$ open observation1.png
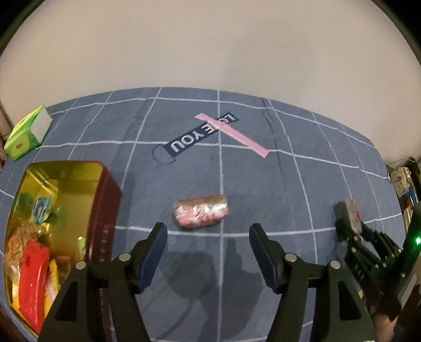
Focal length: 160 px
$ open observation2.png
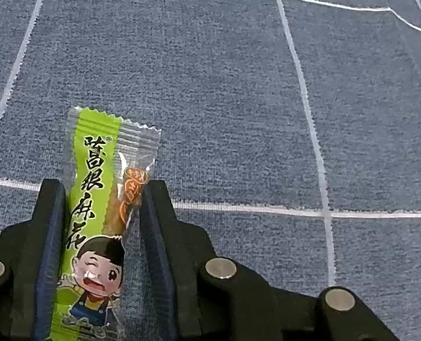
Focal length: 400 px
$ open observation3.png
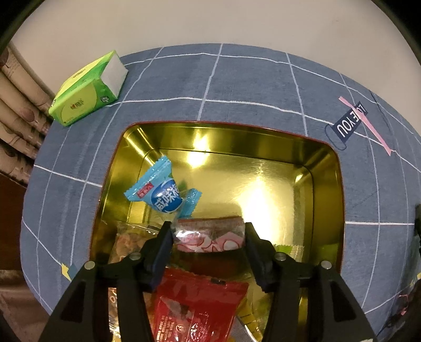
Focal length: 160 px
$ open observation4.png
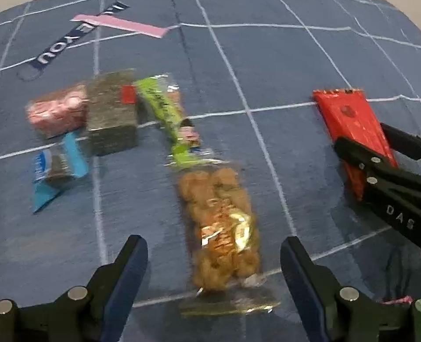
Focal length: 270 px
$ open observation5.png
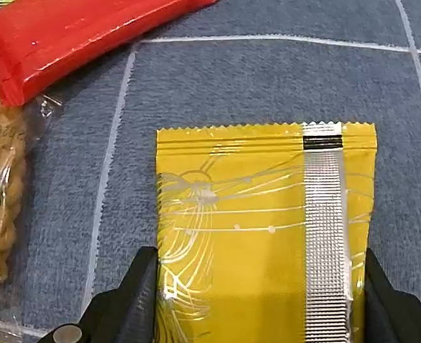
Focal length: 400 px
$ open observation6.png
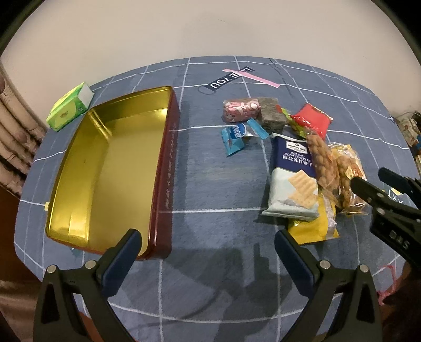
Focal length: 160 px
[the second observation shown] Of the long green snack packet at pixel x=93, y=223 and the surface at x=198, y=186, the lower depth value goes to the long green snack packet at pixel x=93, y=223.
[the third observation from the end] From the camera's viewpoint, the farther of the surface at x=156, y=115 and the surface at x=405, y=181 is the surface at x=156, y=115.
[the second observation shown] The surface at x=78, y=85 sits 5.8 inches from the camera.
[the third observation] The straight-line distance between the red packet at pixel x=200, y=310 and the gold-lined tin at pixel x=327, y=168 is 5.5 inches.
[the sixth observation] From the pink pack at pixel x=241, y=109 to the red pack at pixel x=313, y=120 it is 4.5 inches.
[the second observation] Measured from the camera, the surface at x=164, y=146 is 5.6 inches away.
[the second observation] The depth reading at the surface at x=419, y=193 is 6.3 inches.
